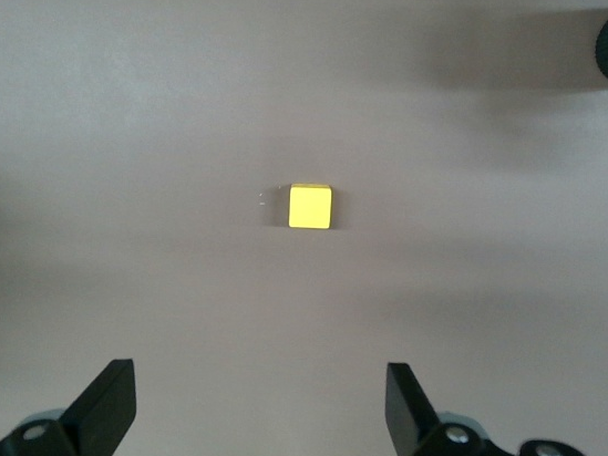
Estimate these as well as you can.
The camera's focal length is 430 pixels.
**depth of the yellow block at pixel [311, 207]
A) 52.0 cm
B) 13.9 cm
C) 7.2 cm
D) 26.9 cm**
A

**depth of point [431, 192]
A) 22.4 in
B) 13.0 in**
A

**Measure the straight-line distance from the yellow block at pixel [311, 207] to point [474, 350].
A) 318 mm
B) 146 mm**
A

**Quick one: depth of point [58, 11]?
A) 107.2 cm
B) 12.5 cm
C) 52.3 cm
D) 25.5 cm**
C

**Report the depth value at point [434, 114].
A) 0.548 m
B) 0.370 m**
A

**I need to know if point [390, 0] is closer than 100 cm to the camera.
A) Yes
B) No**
A

